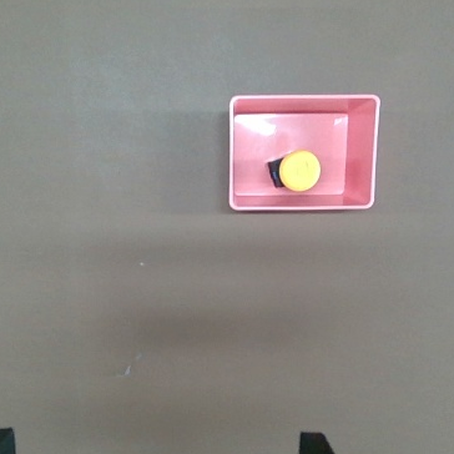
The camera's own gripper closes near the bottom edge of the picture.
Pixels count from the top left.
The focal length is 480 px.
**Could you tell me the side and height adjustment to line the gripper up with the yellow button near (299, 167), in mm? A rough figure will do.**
Shift it 115 mm right and 121 mm up.

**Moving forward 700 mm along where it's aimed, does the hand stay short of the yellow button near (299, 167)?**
No.

